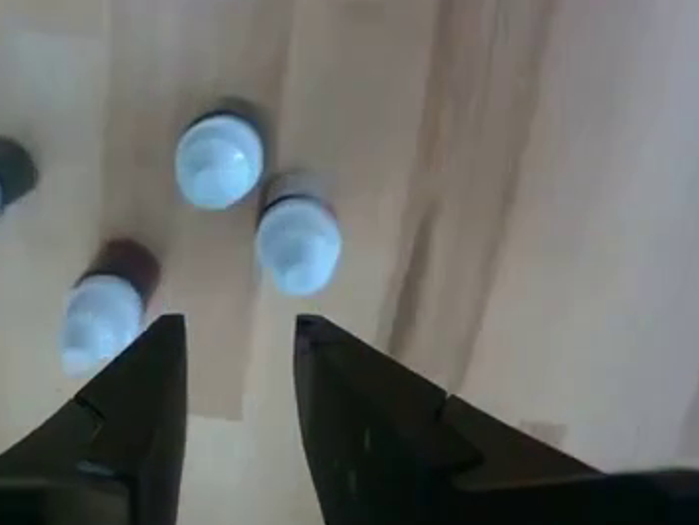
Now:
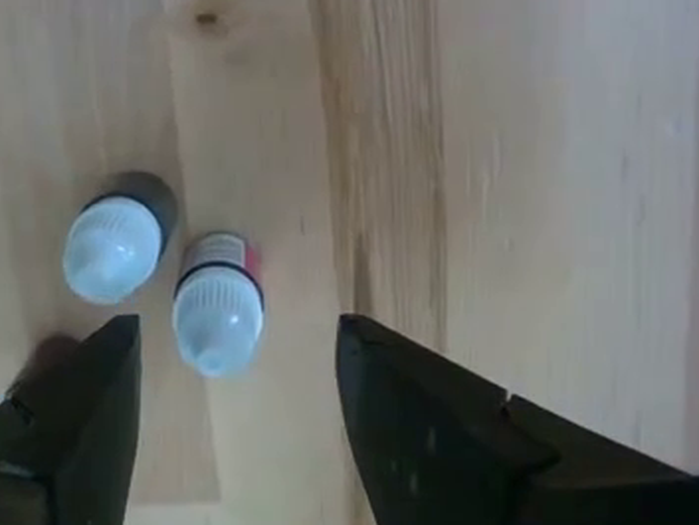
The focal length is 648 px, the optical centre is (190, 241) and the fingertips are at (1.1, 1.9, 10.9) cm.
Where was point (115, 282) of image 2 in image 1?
[226, 189]
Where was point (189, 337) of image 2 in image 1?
[278, 255]
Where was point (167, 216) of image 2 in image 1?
[263, 146]
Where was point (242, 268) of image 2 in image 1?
[328, 206]
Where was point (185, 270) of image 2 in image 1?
[271, 198]
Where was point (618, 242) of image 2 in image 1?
[670, 246]
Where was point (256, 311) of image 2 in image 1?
[335, 245]
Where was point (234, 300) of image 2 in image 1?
[322, 231]
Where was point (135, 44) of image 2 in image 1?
out of view
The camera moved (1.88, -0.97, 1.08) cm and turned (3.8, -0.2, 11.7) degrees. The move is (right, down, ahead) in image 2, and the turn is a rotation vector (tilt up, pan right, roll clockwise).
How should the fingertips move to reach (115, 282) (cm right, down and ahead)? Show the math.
In image 1: (226, 189)
Lens distortion: small
Corrected for the turn = (226, 189) rotated by (-3.8, 0.2, -11.7) degrees = (221, 225)
Parallax in x = 221 − 115 = 106 px
Pixels from centre = 221 − 190 = 31 px
Depth = (focal length × move right − pixels from centre × move ahead) ÷ parallax = (648 × 1.88 − 31 × 1.08) ÷ 106 = (1218.24 − 33.48) ÷ 106 = 1184.76 ÷ 106 = 11.2 cm
Right of the camera = (x − centre x) × depth ÷ focal length = (115 − 190) × 11.2 ÷ 648 = -1.3 cm
Down from the camera = (y − centre y) × depth ÷ focal length = (282 − 241) × 11.2 ÷ 648 = 0.7 cm
Offset = (right, down, depth) − fingertips = (-1.3, 0.7, 11.2) − (1.1, 1.9, 10.9) = (-2.4, -1.2, 0.3) cm
Would closing now pinch that exact spot? maybe
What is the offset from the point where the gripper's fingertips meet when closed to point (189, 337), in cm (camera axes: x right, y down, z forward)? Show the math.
In image 1: (278, 255)
Lens distortion: small
Corrected for the turn = (278, 255) rotated by (-3.8, 0.2, -11.7) degrees = (286, 279)
Parallax in x = 286 − 189 = 97 px
Pixels from centre = 286 − 190 = 96 px
Depth = (focal length × move right − pixels from centre × move ahead) ÷ parallax = (648 × 1.88 − 96 × 1.08) ÷ 97 = (1218.24 − 103.68) ÷ 97 = 1114.56 ÷ 97 = 11.5 cm
Right of the camera = (x − centre x) × depth ÷ focal length = (189 − 190) × 11.5 ÷ 648 = 0.0 cm
Down from the camera = (y − centre y) × depth ÷ focal length = (337 − 241) × 11.5 ÷ 648 = 1.7 cm
Offset = (right, down, depth) − fingertips = (0.0, 1.7, 11.5) − (1.1, 1.9, 10.9) = (-1.1, -0.2, 0.6) cm
Would closing now pinch that exact spot? maybe
